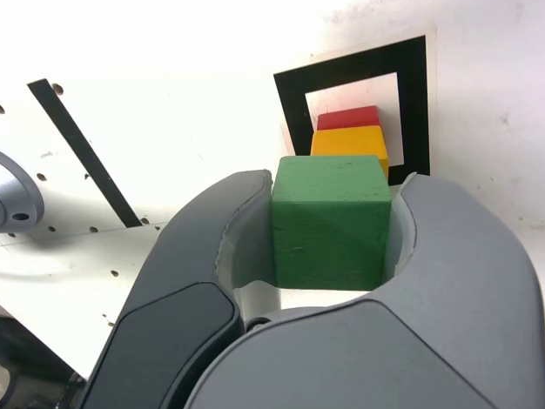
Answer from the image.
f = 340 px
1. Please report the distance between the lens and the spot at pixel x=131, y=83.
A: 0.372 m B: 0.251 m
B
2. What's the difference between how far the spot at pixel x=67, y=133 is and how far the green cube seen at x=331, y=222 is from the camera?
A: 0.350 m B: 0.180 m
B
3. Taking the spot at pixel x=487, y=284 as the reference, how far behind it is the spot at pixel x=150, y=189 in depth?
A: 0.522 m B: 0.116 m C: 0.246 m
C
